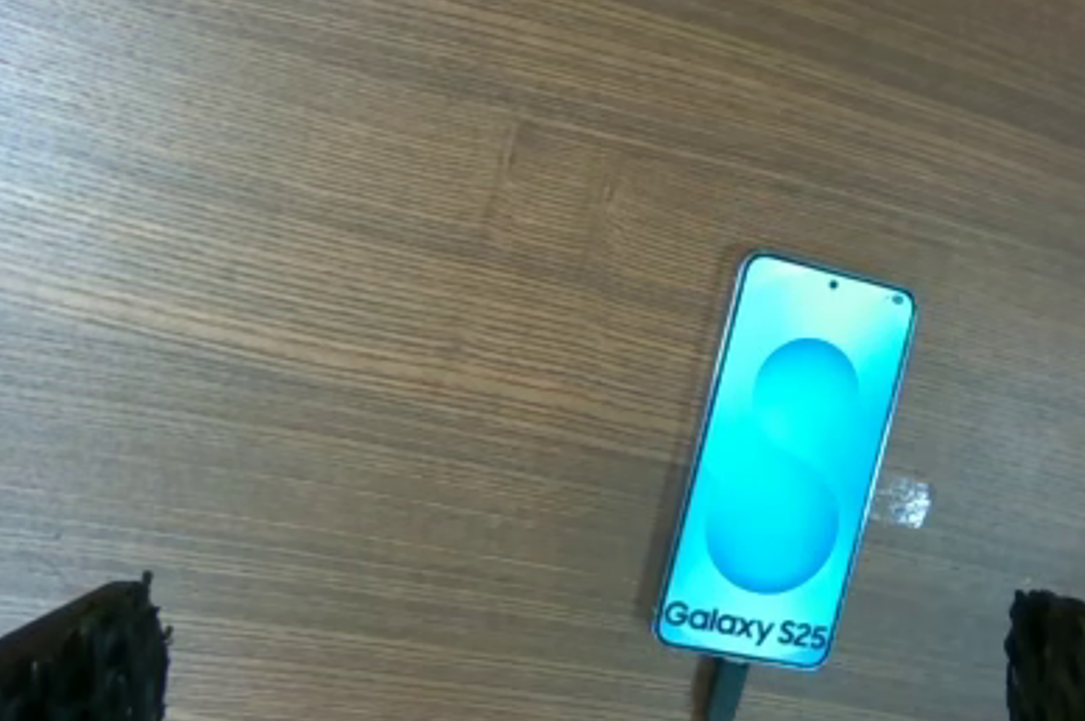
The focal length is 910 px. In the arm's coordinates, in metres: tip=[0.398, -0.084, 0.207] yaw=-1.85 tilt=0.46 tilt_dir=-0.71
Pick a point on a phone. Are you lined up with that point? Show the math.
Phone: at (815, 345)
Going straight down, the gripper lands at: (469, 388)
Offset right in the image ≈ 0.123 m
Offset up in the image ≈ 0.016 m
Image right, in the arm's axes = (cos(yaw), sin(yaw)) = (cos(-1.85), sin(-1.85)) = (-0.276, -0.961)
Image up, in the arm's axes = (-sin(yaw), cos(yaw)) = (0.961, -0.276)
Move = offset right × image right + offset up × image up = 0.123 × (-0.276, -0.961) + 0.016 × (0.961, -0.276) = (-0.019, -0.123) m
New position = tip + move = (0.398, -0.084) + (-0.019, -0.123) = (0.379, -0.207) m
Distance to move = √((-0.019)² + (-0.123)²) = 0.124 m
Lined up (within 0.02 m)? 0.124 ≥ 0.02, so no
